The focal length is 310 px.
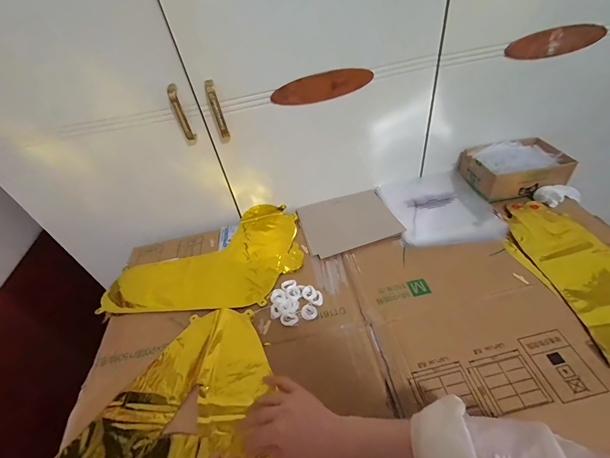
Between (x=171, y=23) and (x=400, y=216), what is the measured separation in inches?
25.98

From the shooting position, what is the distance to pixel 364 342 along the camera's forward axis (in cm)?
49.7

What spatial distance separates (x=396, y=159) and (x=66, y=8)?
2.236 ft

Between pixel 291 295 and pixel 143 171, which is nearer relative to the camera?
pixel 291 295

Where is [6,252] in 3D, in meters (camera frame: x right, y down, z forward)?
(-0.726, 0.056, 0.744)

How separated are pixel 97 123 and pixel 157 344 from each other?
1.437ft

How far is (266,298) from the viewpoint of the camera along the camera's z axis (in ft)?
1.880

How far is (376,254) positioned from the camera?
0.624 metres

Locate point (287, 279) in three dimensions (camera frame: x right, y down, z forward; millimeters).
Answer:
(-34, 99, 598)

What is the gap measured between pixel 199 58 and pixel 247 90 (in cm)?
11.1

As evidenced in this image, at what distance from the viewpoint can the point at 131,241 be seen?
2.464 ft

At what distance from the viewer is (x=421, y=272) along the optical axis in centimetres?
57.4

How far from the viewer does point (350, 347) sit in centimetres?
49.8

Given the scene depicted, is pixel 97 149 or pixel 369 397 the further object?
pixel 97 149

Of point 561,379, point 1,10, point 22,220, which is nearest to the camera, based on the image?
point 561,379

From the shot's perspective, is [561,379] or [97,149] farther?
[97,149]

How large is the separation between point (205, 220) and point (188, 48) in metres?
0.367

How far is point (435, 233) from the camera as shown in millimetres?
781

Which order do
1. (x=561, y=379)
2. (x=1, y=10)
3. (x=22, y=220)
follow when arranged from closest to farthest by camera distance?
(x=561, y=379) → (x=1, y=10) → (x=22, y=220)

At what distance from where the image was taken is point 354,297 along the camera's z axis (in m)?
0.556

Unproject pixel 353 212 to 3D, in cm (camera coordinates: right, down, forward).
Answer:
(12.3, -4.2, 77.5)

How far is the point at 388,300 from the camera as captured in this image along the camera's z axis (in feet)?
1.776

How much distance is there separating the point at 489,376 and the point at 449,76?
0.633m
